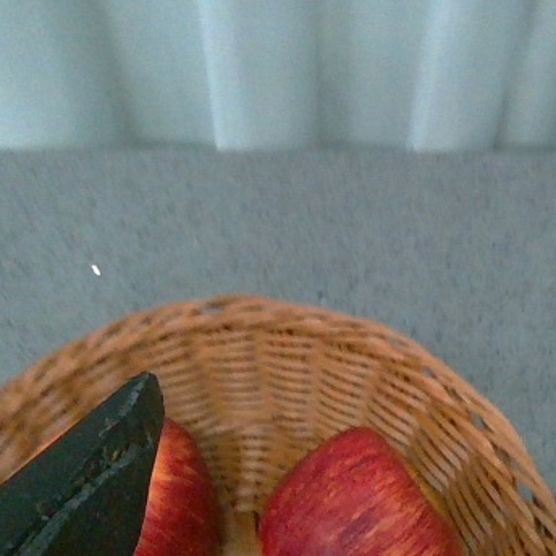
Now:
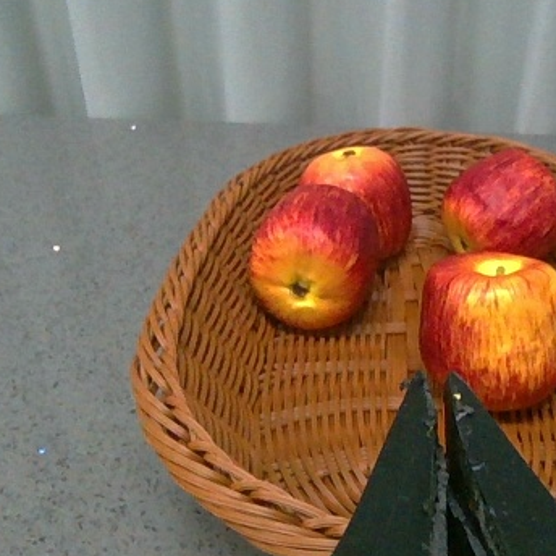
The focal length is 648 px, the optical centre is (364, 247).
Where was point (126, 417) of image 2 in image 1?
out of view
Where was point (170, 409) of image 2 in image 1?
out of view
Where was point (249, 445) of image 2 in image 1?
out of view
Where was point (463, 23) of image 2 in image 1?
[327, 0]
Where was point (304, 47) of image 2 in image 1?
[92, 40]
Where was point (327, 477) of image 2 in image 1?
out of view
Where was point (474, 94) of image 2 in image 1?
[352, 93]
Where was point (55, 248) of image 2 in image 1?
out of view
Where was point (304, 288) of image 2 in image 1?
out of view
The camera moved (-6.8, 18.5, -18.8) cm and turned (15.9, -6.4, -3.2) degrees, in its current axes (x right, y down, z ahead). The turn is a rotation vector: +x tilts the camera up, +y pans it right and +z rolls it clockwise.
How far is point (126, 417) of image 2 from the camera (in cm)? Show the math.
Same point in image 1: out of view, so can't triangulate
Depth: about 30.4 cm
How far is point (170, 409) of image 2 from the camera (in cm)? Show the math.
Same point in image 1: out of view, so can't triangulate
Depth: about 21.7 cm
